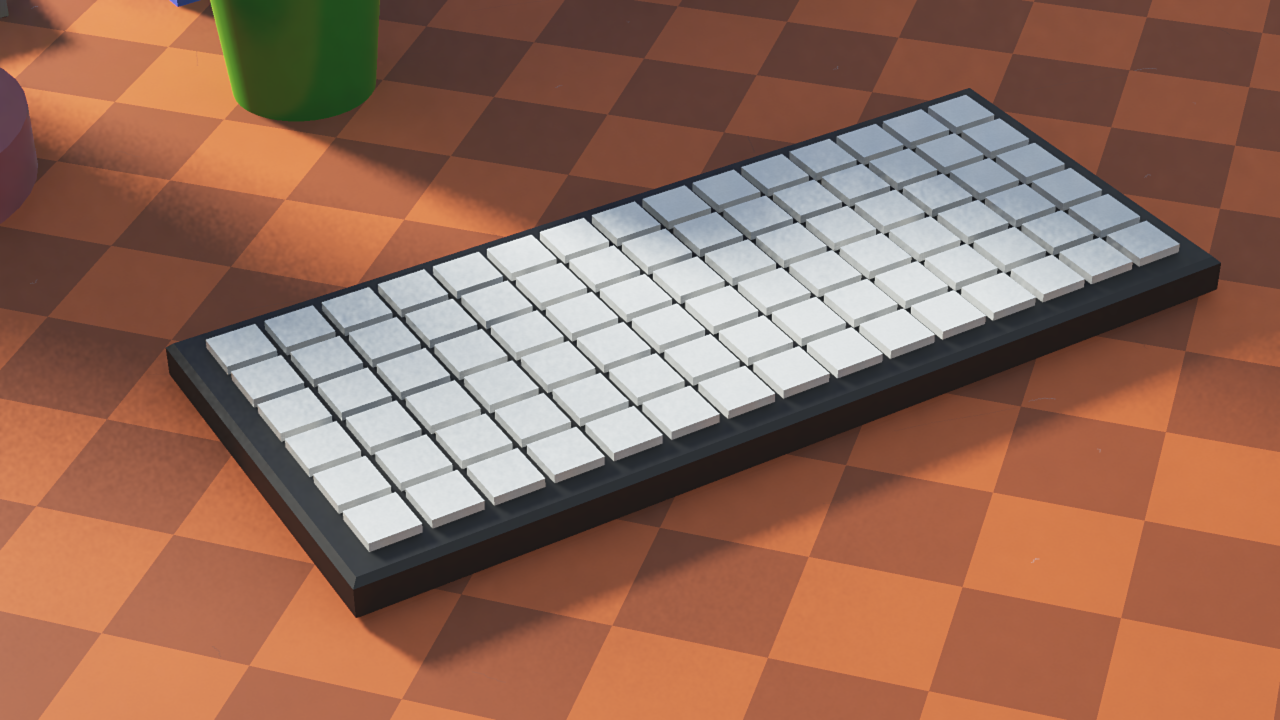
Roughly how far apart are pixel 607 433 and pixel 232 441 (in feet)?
0.356

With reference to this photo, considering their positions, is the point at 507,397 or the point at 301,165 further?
the point at 301,165

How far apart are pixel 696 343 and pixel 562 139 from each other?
6.12 inches

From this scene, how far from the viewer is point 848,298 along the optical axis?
76.4 centimetres

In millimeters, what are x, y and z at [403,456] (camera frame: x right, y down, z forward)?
(-66, 27, 701)

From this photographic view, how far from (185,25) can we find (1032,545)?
0.416 metres

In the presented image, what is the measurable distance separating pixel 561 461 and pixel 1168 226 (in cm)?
22.8

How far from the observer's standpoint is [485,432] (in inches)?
27.95

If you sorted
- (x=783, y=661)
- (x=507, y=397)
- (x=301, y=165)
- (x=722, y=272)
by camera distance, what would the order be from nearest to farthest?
1. (x=783, y=661)
2. (x=507, y=397)
3. (x=722, y=272)
4. (x=301, y=165)

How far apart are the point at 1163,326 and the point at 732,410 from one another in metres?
0.152

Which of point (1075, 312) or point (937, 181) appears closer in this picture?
point (1075, 312)

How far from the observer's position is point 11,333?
0.781 m

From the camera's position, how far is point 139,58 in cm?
92.5

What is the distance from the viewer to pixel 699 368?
0.735 metres

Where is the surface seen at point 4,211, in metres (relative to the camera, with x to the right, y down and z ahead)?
(-0.211, -0.049, 0.833)

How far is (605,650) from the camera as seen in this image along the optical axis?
0.660m

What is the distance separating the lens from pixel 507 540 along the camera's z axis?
68.4 cm

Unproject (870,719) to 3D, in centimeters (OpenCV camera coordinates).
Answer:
(5.9, 9.2, 63.9)

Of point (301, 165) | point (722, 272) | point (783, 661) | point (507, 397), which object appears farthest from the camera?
point (301, 165)

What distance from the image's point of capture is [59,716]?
2.104 ft

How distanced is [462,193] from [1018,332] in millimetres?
202

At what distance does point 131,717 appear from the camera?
0.641 m
